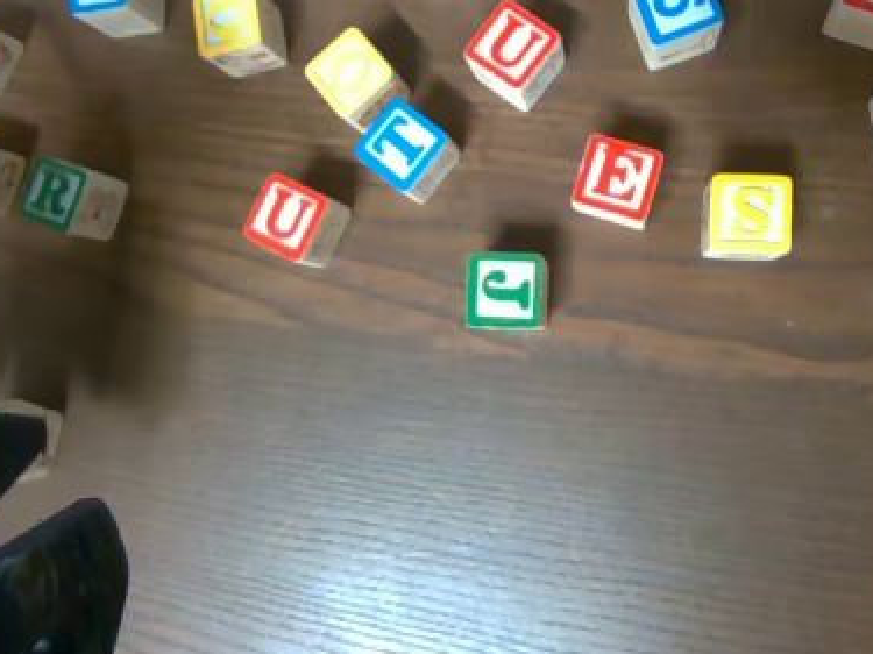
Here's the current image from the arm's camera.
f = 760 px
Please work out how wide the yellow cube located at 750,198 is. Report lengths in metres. Roughly 0.032 m.
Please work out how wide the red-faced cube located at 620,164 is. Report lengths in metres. Roughly 0.030 m.
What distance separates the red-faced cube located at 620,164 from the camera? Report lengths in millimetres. Roughly 298 mm.
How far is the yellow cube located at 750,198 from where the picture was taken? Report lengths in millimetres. Roughly 288 mm.
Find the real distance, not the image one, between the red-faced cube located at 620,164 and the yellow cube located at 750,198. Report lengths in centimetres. Roughly 5.1 cm.
